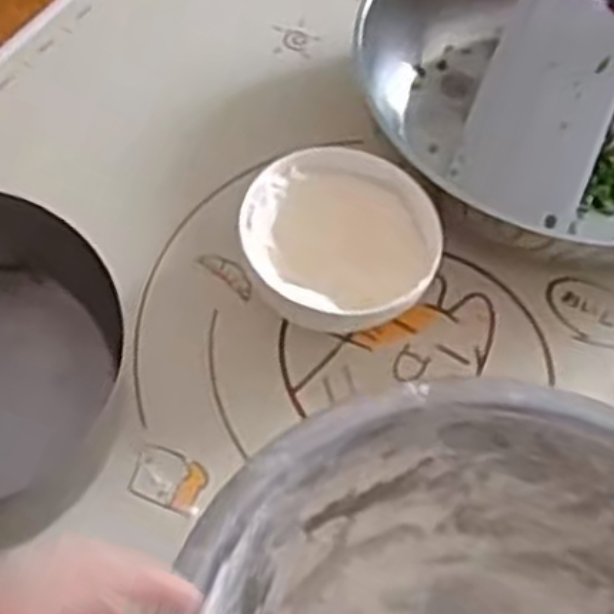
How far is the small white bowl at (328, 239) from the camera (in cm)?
68.2
